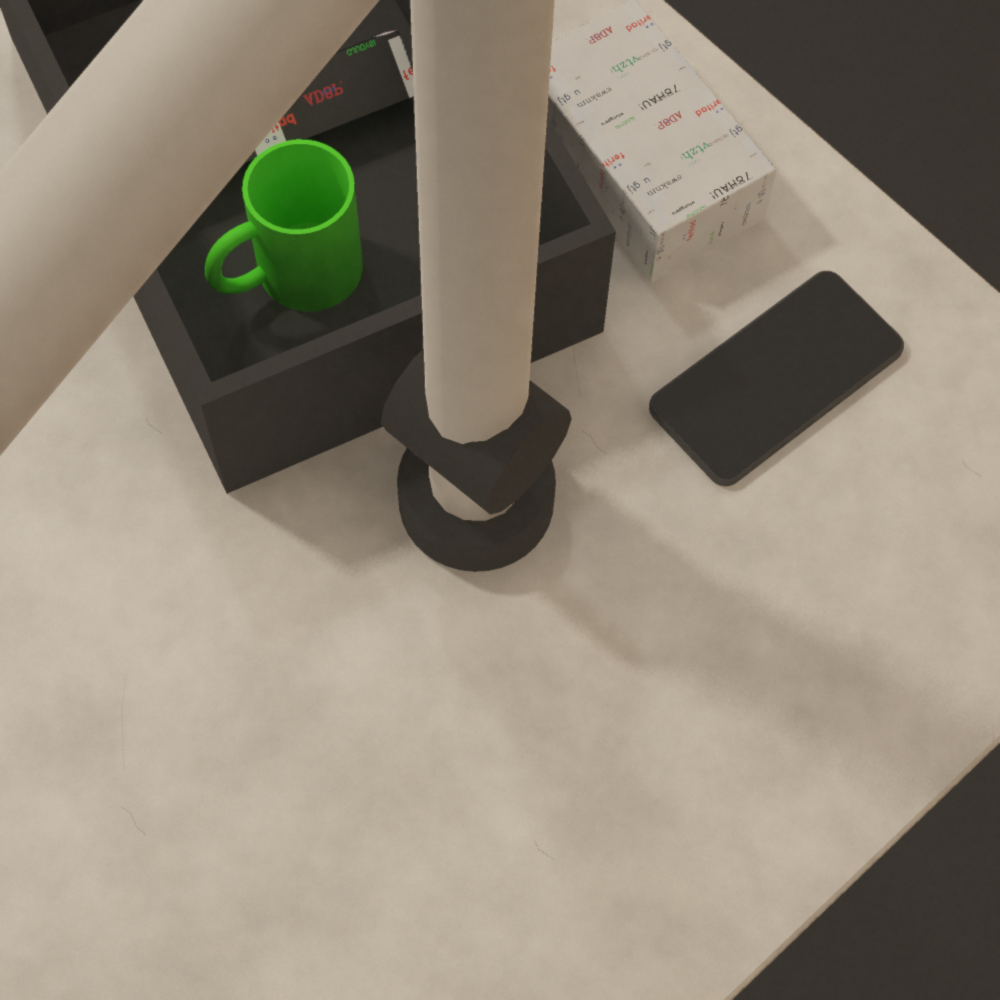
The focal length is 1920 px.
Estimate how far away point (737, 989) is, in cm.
105.7
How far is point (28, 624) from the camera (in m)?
1.14
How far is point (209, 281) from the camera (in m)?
1.18
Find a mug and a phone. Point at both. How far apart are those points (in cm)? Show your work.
Mug: pixel (296, 202), depth ~ 122.2 cm
Phone: pixel (775, 377), depth ~ 120.2 cm
Offset across the image ~ 32.3 cm
Depth offset = 122.2 - 120.2 = 2.0 cm
Total distance = sqrt(offset across the image**2 + depth offset**2) = sqrt(32.3**2 + 2.0**2) = 32.4 cm
